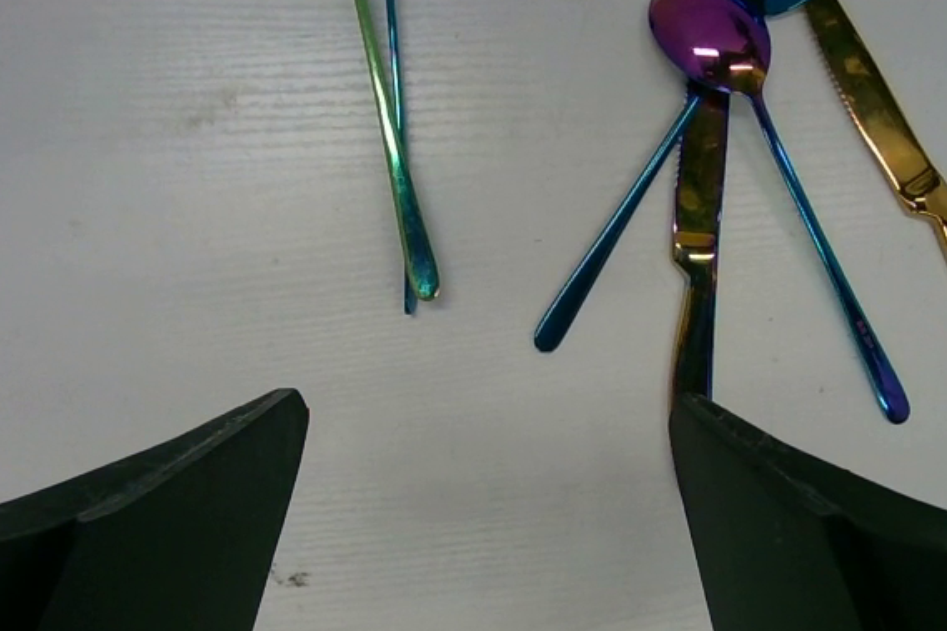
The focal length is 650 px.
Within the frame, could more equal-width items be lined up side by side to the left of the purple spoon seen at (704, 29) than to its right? Yes.
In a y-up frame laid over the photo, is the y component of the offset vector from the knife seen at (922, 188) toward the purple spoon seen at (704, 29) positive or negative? Positive.
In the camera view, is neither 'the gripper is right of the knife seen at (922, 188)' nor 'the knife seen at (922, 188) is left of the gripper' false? No.
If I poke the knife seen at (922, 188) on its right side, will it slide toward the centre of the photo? Yes.
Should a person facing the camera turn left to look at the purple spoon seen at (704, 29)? Yes.
